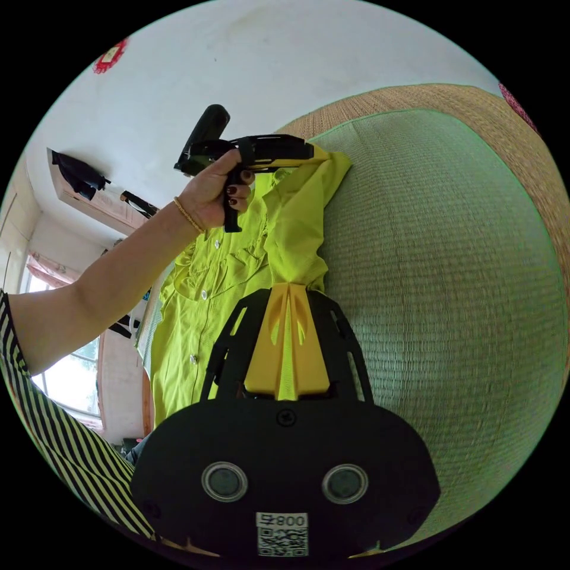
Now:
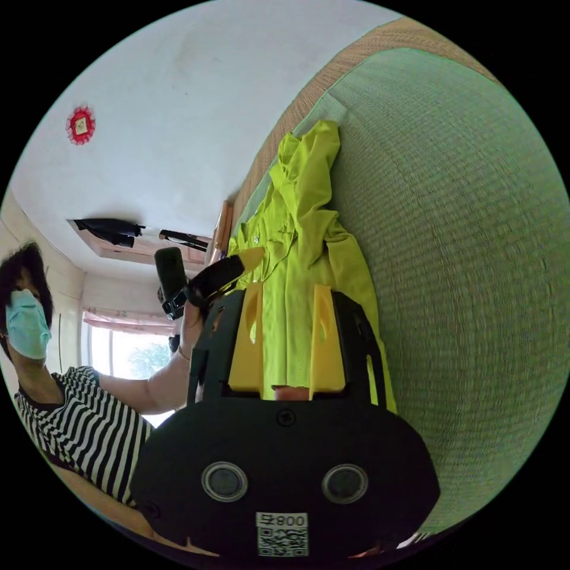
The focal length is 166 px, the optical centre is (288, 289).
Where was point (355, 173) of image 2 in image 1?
[348, 230]
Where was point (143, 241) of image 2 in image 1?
[104, 196]
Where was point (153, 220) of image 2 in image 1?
[120, 178]
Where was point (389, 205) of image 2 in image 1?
[371, 284]
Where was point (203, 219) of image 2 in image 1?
[169, 194]
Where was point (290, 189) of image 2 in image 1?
[274, 206]
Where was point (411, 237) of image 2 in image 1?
[381, 325]
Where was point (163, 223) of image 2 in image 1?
[129, 184]
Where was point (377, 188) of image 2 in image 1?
[365, 259]
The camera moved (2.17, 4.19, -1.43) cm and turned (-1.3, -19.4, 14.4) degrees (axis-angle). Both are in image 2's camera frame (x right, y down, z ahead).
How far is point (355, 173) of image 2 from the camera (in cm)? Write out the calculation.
Match in image 1: (348, 230)
Lens distortion: too large to triangulate
Depth by eye ≈ 15.0 cm
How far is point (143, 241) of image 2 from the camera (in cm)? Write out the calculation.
Match in image 1: (104, 196)
Lens distortion: too large to triangulate
Depth by eye ≈ 126.0 cm
